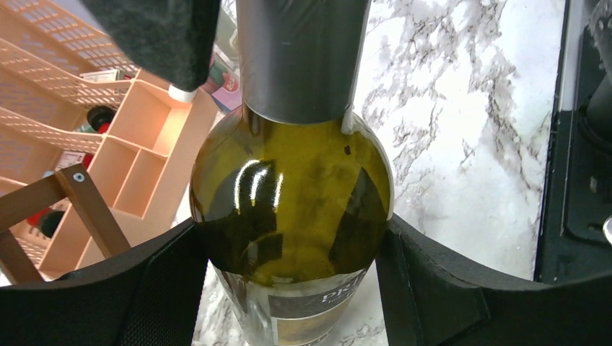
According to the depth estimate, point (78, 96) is 0.512 m from the camera.
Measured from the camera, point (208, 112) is 0.427 m away.
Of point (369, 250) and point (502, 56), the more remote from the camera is point (502, 56).
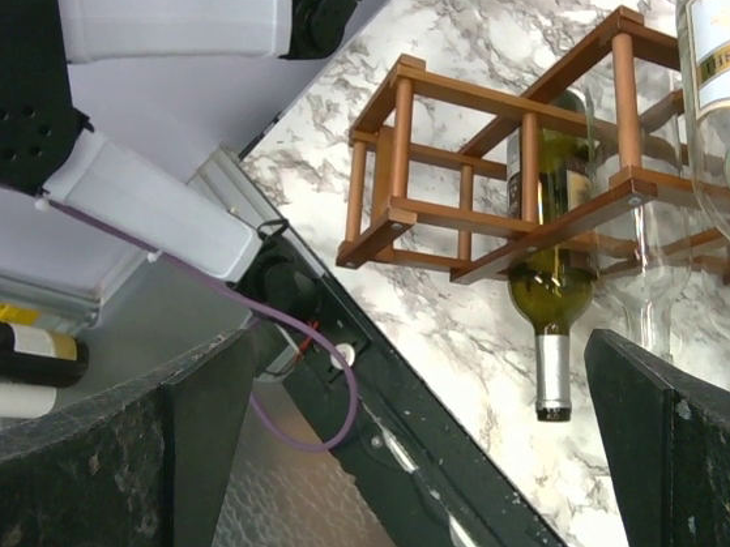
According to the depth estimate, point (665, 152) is 0.427 m from the camera.
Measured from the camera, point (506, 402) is 0.539 m away.
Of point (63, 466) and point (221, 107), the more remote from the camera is point (221, 107).
